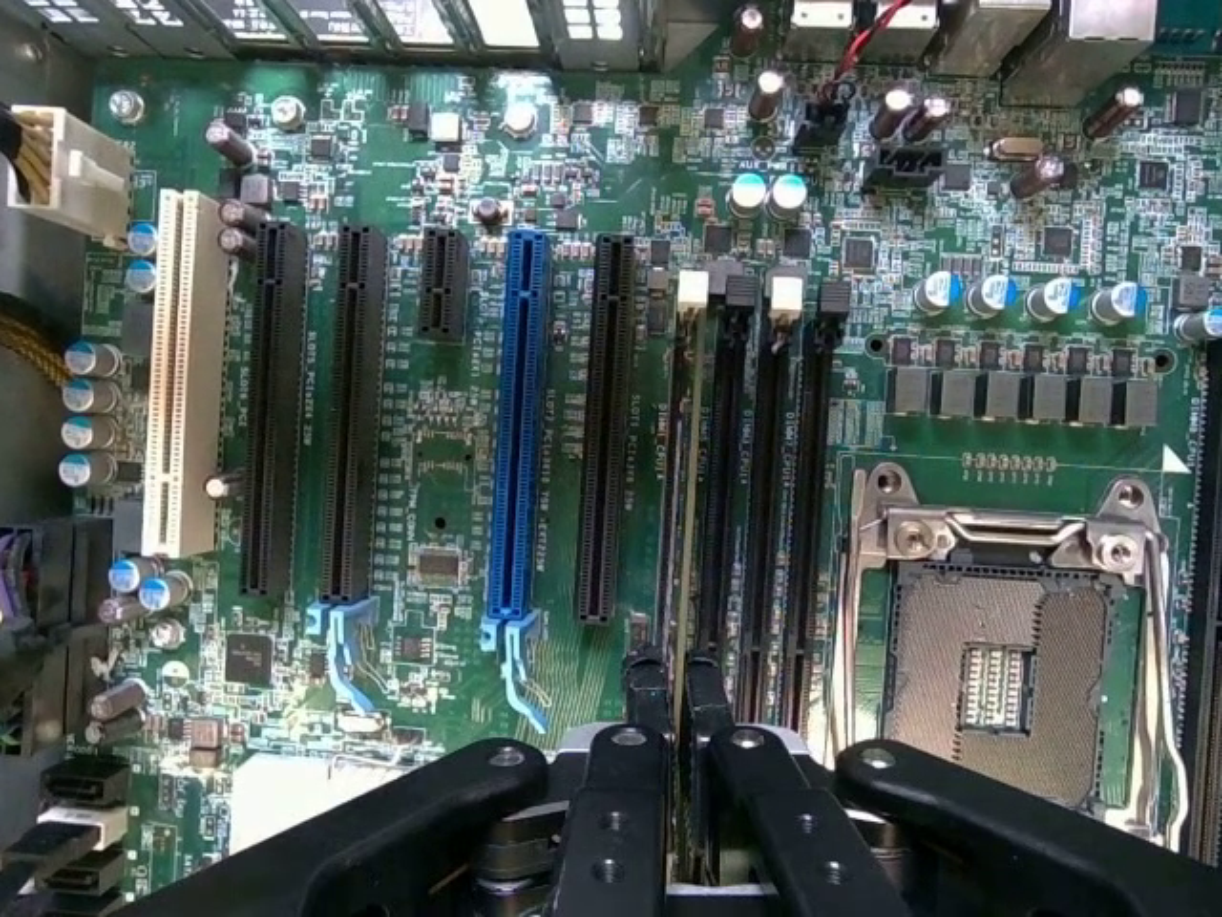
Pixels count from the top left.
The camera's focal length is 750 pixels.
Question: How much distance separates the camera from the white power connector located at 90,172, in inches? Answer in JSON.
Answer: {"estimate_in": 6.7}

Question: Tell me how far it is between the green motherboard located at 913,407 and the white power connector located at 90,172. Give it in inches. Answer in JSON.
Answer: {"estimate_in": 7.8}

